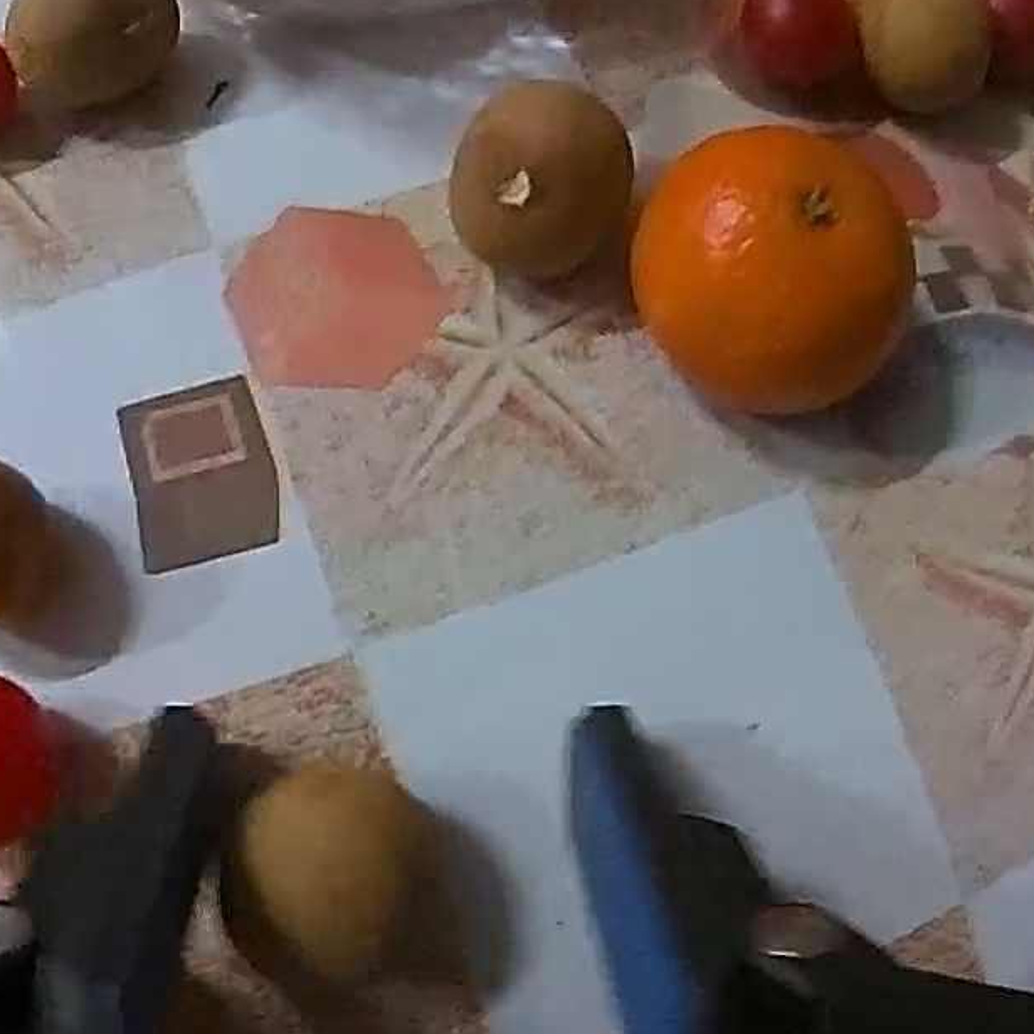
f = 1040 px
Not the length, the width: how wide is the small tan fruit @ 545,155? I need it in centimeters. 2.4
How far back from the lens is the small tan fruit @ 545,155? I need it in centimeters. 13.0
